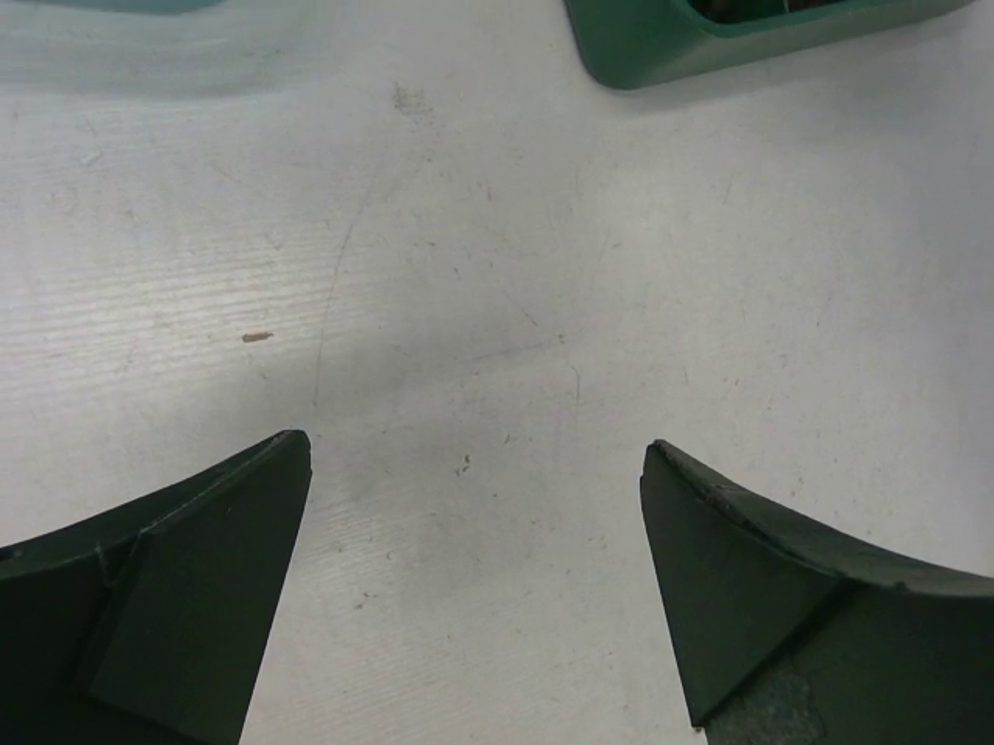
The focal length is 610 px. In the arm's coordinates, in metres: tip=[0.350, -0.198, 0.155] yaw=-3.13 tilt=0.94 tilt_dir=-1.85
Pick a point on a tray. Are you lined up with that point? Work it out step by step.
Tray: at (730, 39)
Going straight down, the gripper lands at: (376, 415)
Offset right in the image ≈ 0.135 m
Offset up in the image ≈ 0.161 m
Image right, in the arm's axes = (cos(yaw), sin(yaw)) = (cos(-3.13), sin(-3.13)) = (-1.000, -0.012)
Image up, in the arm's axes = (-sin(yaw), cos(yaw)) = (0.012, -1.000)
Move = offset right × image right + offset up × image up = 0.135 × (-1.000, -0.012) + 0.161 × (0.012, -1.000) = (-0.133, -0.163) m
New position = tip + move = (0.350, -0.198) + (-0.133, -0.163) = (0.217, -0.361) m
Distance to move = √((-0.133)² + (-0.163)²) = 0.210 m
Lined up (within 0.02 m)? 0.210 ≥ 0.02, so no
